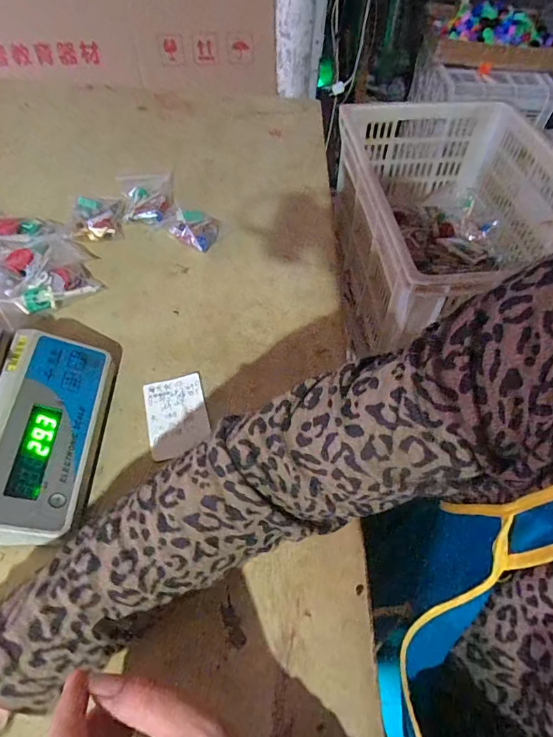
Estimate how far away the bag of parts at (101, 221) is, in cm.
62.2
